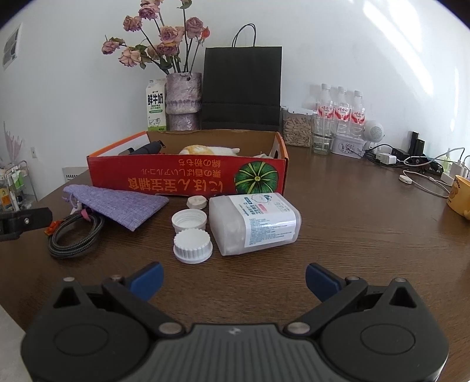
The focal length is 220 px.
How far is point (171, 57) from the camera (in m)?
0.554
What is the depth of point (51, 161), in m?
1.016
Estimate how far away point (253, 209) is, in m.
0.214
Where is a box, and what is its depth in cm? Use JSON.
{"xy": [167, 173], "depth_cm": 29.9}
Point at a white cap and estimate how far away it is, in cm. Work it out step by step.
Location: (193, 247)
Opposite edges: (173, 246), (212, 246)
Span in the image = 212 - 173 = 39 px
Real span ~ 3.9 cm
Depth = focal length * real span / span in the image = 220 * 3.9 / 39 = 22.0 cm
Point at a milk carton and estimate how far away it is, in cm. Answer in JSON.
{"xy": [155, 89], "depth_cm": 65.6}
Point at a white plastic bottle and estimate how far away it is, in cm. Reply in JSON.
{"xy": [341, 107], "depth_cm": 62.0}
